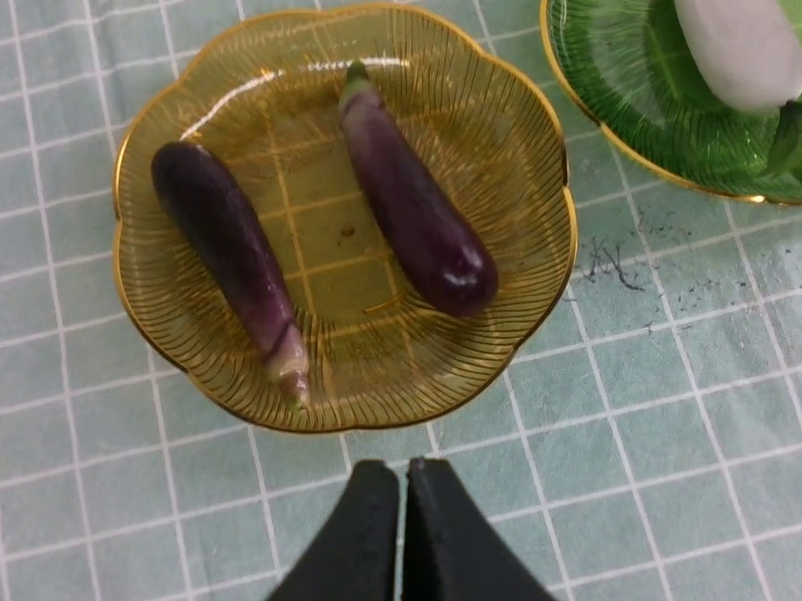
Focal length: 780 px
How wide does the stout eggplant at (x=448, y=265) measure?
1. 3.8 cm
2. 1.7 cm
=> 1. 3.8 cm
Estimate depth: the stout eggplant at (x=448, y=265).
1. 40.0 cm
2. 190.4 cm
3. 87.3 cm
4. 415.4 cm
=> 1. 40.0 cm
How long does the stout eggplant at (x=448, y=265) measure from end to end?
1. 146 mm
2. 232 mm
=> 1. 146 mm
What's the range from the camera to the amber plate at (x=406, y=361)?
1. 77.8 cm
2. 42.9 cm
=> 2. 42.9 cm
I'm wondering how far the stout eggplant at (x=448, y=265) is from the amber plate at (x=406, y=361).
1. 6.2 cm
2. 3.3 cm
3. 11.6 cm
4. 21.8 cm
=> 1. 6.2 cm
